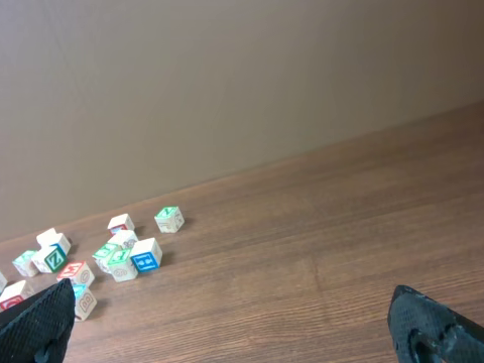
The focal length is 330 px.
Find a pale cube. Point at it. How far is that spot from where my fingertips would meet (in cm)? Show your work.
Where the fingertips would meet: at (230, 301), depth ≈ 9.5 cm
Pale cube: at (86, 300), depth ≈ 39.4 cm
Ahead = object depth - fingertip depth = 39.4 - 9.5 = 29.9 cm
Right of the fingertips ≈ -17.6 cm
Down from the fingertips ≈ 11.1 cm
Straight-line distance = √(ahead² + right² + down²) = √(29.9² + (-17.6)² + 11.1²) = 36.4 cm
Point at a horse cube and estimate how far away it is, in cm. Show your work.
Location: (168, 218)
Edge pixels: (155, 219), (184, 219)
Size in the image = 184 - 155 = 29 px
Real size ≈ 4.3 cm
Distance = focal length × real size / size in the image = 330 × 4.3 / 29 = 48.9 cm
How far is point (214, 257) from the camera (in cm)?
42.3
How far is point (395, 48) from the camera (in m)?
0.55
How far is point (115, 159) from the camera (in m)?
0.62
